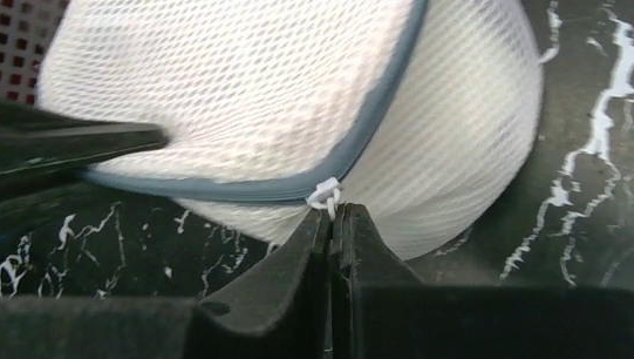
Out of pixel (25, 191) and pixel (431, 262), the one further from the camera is pixel (431, 262).
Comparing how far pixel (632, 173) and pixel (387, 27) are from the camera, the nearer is pixel (387, 27).
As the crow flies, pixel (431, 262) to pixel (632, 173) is 103 mm.
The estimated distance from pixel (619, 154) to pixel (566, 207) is 33 mm.
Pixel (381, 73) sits 145 mm from the camera.
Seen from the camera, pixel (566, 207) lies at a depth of 229 mm.
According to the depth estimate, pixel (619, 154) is 218 mm from the camera.
